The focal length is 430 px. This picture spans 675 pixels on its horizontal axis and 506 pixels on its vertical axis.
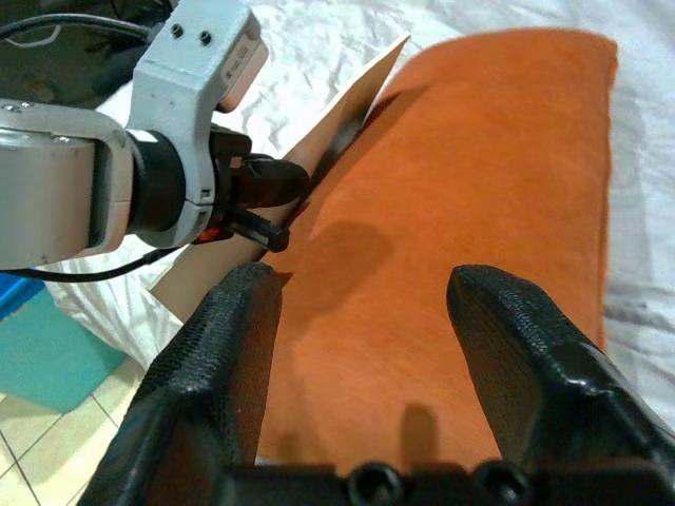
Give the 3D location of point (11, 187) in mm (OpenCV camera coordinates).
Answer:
(-101, -19, 132)

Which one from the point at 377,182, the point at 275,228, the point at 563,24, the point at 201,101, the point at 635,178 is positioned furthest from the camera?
the point at 563,24

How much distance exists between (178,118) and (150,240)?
6.1 cm

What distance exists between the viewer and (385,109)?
1.133ft

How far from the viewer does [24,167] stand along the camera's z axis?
0.132 metres

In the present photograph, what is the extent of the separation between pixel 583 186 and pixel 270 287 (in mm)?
236

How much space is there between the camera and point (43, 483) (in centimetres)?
83.7

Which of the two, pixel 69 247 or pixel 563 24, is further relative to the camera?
pixel 563 24

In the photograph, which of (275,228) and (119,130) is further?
(275,228)

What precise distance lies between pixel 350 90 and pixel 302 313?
0.551ft

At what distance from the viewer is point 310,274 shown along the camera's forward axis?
238mm

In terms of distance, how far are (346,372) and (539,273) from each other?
0.107 metres

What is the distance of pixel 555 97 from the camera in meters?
0.310

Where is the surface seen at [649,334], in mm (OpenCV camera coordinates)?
(182, 50, 249)

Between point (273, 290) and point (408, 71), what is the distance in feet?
1.162

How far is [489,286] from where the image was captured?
0.083 meters

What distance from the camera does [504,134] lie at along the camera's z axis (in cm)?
27.7

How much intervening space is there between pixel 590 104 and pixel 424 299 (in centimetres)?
22.4

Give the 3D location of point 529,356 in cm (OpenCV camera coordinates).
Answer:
(3.0, 1.7, 6.6)

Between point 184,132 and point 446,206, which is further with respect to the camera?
point 446,206

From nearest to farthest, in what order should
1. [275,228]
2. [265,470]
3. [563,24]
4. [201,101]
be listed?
1. [265,470]
2. [201,101]
3. [275,228]
4. [563,24]

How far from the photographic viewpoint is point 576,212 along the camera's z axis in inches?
9.53

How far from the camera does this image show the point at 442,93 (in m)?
0.331
